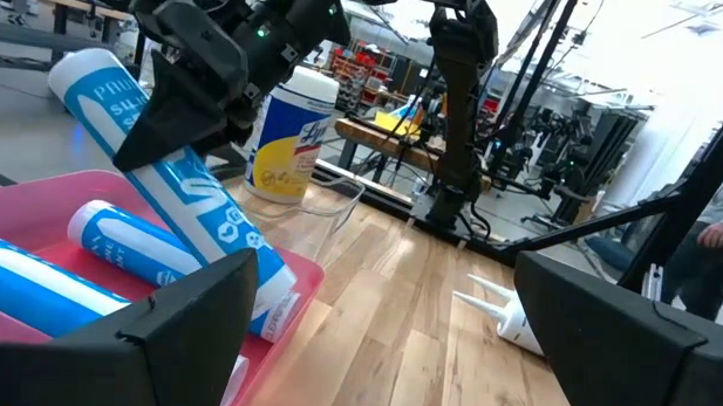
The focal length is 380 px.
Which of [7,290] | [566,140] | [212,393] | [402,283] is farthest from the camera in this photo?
[566,140]

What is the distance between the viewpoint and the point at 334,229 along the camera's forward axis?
2.015 ft

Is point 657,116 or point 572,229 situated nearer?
point 572,229

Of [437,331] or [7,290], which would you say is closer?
[7,290]

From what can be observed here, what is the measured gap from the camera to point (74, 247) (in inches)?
14.25

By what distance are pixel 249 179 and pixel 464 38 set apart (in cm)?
40.8

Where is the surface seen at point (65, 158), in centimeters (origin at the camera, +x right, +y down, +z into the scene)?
(-175.1, -26.3, 222.0)

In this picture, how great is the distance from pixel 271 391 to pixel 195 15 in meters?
0.271

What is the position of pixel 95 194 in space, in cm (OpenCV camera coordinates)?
(-26.4, -0.8, 37.3)

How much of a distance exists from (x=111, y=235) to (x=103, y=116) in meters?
0.135

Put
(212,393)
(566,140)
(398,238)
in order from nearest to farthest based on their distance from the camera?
(212,393), (398,238), (566,140)

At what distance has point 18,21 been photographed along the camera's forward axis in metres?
2.890

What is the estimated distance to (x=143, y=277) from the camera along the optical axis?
1.112 feet

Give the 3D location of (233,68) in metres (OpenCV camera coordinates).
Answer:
(-0.076, -0.080, 0.224)

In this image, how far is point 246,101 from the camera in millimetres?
291

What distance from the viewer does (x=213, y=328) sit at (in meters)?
0.079

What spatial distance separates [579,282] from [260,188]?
61.3 cm

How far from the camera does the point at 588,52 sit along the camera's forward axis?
4.636 meters

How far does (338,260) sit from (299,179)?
0.636ft

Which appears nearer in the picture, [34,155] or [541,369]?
[541,369]

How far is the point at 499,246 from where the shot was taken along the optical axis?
0.775m

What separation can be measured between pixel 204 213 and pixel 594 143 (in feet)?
14.987

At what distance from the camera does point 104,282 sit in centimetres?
33.6
